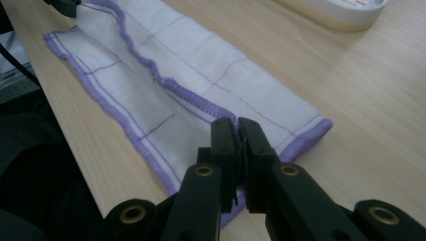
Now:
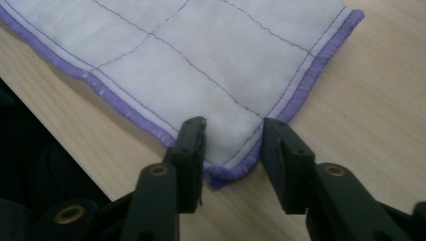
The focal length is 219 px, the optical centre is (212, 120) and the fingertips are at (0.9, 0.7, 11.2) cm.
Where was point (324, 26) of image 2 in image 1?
[304, 121]
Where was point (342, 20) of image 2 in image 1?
[317, 122]
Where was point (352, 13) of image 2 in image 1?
[324, 120]
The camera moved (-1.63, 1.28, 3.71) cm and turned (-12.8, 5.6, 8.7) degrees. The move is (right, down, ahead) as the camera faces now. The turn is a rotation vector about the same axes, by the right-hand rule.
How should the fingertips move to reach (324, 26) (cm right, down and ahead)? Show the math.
Match in image 1: (304, 121)
Lens distortion: small
Corrected for the turn = (304, 121) rotated by (12.8, -5.6, -8.7) degrees = (278, 60)
Disparity in x = 278 - 324 = -46 px
Pixels from centre = 278 - 212 = 66 px
Depth = (focal length · move right - pixels from centre · move ahead) / disparity = (219 · (-1.63) - 66 · 3.71) / (-46) = (-356.97 - 244.86) / (-46) = -601.83 / (-46) = 13.1 cm
Right of the camera = (x - centre x) · depth / focal length = (324 - 212) · 13.1 / 219 = 6.7 cm
Down from the camera = (y - centre y) · depth / focal length = (26 - 120) · 13.1 / 219 = -5.6 cm
From the fingertips = (right, down, depth) - fingertips = (6.7, -5.6, 13.1) - (0.9, 0.7, 11.2) = (5.8, -6.3, 1.9) cm
Would closing now pinch that exact spot? no
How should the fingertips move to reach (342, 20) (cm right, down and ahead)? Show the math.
Match in image 1: (317, 122)
Lens distortion: small
Corrected for the turn = (317, 122) rotated by (12.8, -5.6, -8.7) degrees = (290, 59)
Disparity in x = 290 - 342 = -52 px
Pixels from centre = 290 - 212 = 78 px
Depth = (focal length · move right - pixels from centre · move ahead) / disparity = (219 · (-1.63) - 78 · 3.71) / (-52) = (-356.97 - 289.38) / (-52) = -646.35 / (-52) = 12.4 cm
Right of the camera = (x - centre x) · depth / focal length = (342 - 212) · 12.4 / 219 = 7.4 cm
Down from the camera = (y - centre y) · depth / focal length = (20 - 120) · 12.4 / 219 = -5.7 cm
From the fingertips = (right, down, depth) - fingertips = (7.4, -5.7, 12.4) - (0.9, 0.7, 11.2) = (6.5, -6.4, 1.2) cm
Would closing now pinch that exact spot? no
